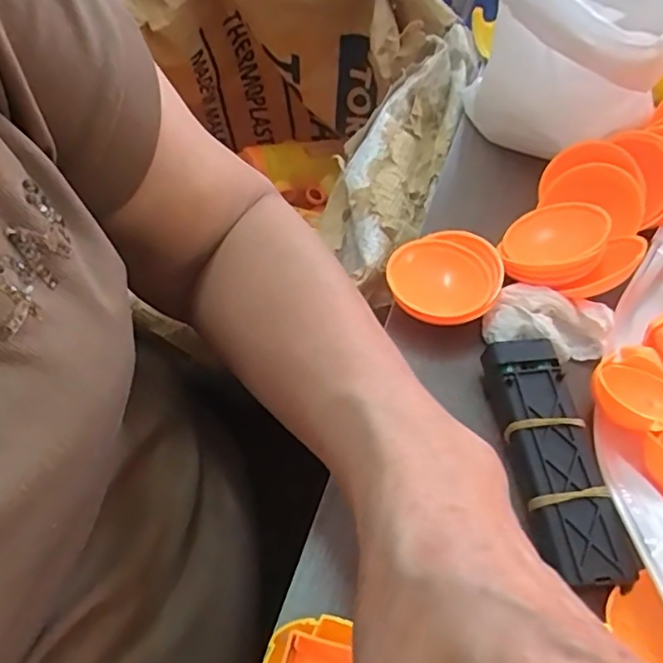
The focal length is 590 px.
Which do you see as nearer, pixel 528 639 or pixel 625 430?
pixel 528 639

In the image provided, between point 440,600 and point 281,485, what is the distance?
11.11 inches

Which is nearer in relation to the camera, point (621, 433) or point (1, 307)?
point (1, 307)

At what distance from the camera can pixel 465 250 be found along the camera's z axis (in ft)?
1.063

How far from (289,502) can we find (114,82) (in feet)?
0.948

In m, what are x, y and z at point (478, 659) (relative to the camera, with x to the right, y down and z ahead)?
(0.030, 0.068, 0.123)

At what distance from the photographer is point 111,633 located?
0.224m

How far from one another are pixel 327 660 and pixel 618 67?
329 mm

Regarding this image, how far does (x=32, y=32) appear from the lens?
0.616 feet

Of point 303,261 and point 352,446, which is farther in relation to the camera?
point 303,261

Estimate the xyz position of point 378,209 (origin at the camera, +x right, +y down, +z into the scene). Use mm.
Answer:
(29, -77, 372)

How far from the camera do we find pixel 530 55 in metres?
0.363

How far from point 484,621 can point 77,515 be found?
5.52 inches

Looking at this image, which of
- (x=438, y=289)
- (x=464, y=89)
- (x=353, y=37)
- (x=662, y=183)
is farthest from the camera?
(x=353, y=37)

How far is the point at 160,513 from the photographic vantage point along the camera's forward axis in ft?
0.859

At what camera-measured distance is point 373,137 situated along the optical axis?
1.343 feet

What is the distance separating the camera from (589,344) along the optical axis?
1.005 ft

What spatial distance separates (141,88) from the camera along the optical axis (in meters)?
0.221

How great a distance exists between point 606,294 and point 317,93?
41.8cm

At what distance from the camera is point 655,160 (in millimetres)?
342

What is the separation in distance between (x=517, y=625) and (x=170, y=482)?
0.186 metres

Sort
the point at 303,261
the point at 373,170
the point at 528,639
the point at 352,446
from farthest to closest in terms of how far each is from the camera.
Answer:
the point at 373,170
the point at 303,261
the point at 352,446
the point at 528,639

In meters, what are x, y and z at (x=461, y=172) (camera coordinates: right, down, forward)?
(0.094, -0.115, 0.426)
